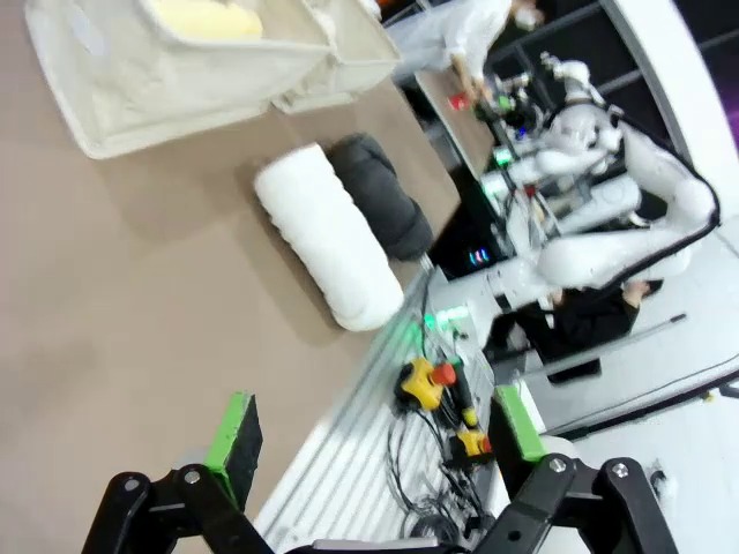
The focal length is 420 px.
* **pixel <60, 506> camera depth (cm):** 18
* **nearer item, pixel <60, 232> vs pixel <389, 231>:** pixel <60, 232>
* **more distant of pixel <86, 417> / pixel <621, 193>:** pixel <621, 193>
* **range to pixel <519, 227> (cm):** 225
* **3D distance between pixel <621, 193> and pixel <86, 417> (cm):** 454
